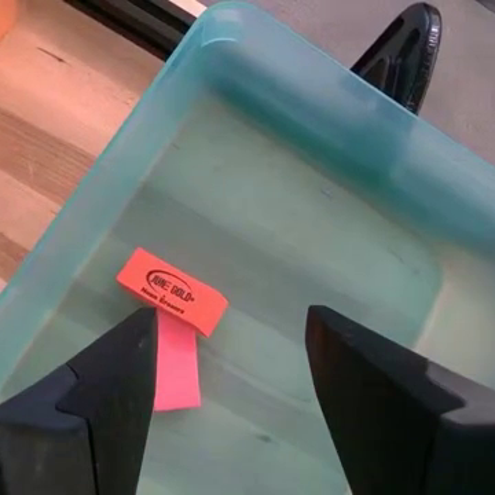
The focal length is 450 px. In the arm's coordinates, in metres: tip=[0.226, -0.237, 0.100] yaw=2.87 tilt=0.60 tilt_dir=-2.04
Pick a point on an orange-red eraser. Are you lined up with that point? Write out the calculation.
Orange-red eraser: pixel (154, 281)
Going straight down, the gripper lands at: (187, 336)
Gap right in the image: about -0.016 m
Gap up in the image: about 0.025 m
Image right, in the arm's axes = (cos(yaw), sin(yaw)) = (cos(2.87), sin(2.87)) = (-0.963, 0.268)
Image up, in the arm's axes = (-sin(yaw), cos(yaw)) = (-0.268, -0.963)
Move = gap right * image right + gap up * image up = -0.016 * (-0.963, 0.268) + 0.025 * (-0.268, -0.963) = (0.009, -0.028) m
Target = tip + move = (0.226, -0.237) + (0.009, -0.028) = (0.235, -0.265) m
Length of the move = sqrt(0.009^2 + (-0.028)^2) = 0.029 m
Lined up (within 0.02 m)? 0.029 >= 0.02, so no
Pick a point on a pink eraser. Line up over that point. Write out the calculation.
Pink eraser: pixel (176, 334)
Going straight down, the gripper lands at: (187, 336)
Gap right in the image: about -0.005 m
Gap up in the image: about 0.001 m
Image right, in the arm's axes = (cos(yaw), sin(yaw)) = (cos(2.87), sin(2.87)) = (-0.963, 0.268)
Image up, in the arm's axes = (-sin(yaw), cos(yaw)) = (-0.268, -0.963)
Move = gap right * image right + gap up * image up = -0.005 * (-0.963, 0.268) + 0.001 * (-0.268, -0.963) = (0.005, -0.002) m
Target = tip + move = (0.226, -0.237) + (0.005, -0.002) = (0.231, -0.239) m
Length of the move = sqrt(0.005^2 + (-0.002)^2) = 0.005 m
Lined up to begin with (within 0.02 m)? 0.005 < 0.02, so yes
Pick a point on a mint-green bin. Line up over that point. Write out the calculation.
Mint-green bin: pixel (271, 176)
Going straight down, the gripper lands at: (187, 336)
Gap right in the image: about 0.045 m
Gap up in the image: about 0.083 m
Image right, in the arm's axes = (cos(yaw), sin(yaw)) = (cos(2.87), sin(2.87)) = (-0.963, 0.268)
Image up, in the arm's axes = (-sin(yaw), cos(yaw)) = (-0.268, -0.963)
Move = gap right * image right + gap up * image up = 0.045 * (-0.963, 0.268) + 0.083 * (-0.268, -0.963) = (-0.066, -0.068) m
Target = tip + move = (0.226, -0.237) + (-0.066, -0.068) = (0.160, -0.305) m
Length of the move = sqrt((-0.066)^2 + (-0.068)^2) = 0.095 m
Lined up to begin with (within 0.02 m)? 0.095 >= 0.02, so no
